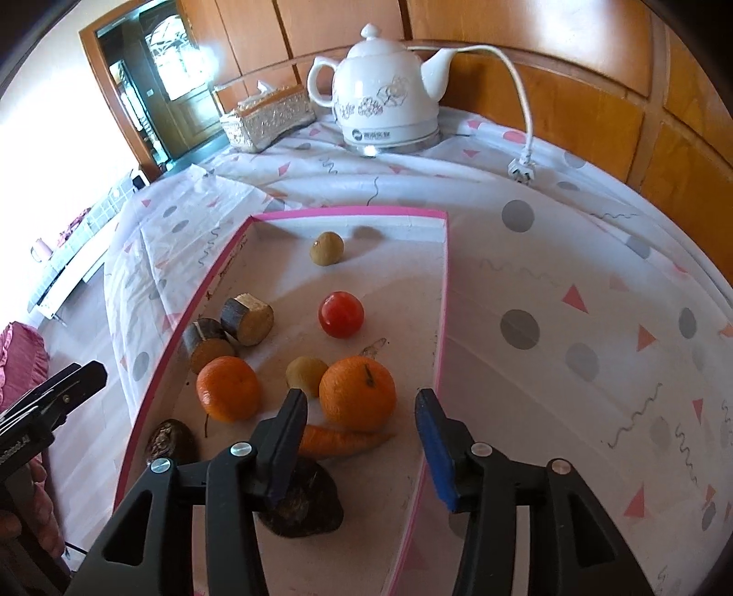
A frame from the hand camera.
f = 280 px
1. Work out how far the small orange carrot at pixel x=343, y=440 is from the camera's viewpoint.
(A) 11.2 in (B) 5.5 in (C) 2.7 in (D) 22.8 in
(B)
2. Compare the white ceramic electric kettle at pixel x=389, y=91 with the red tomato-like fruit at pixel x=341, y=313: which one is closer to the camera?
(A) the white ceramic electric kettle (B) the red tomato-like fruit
(B)
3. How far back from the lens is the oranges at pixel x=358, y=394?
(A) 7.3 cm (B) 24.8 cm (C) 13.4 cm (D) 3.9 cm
(C)
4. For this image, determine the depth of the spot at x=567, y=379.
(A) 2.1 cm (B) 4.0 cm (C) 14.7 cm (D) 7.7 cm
(C)
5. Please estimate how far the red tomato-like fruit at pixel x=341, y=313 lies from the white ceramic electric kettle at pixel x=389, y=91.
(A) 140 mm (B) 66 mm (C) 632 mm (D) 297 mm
(D)
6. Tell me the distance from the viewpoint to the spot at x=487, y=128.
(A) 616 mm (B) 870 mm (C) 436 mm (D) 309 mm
(D)
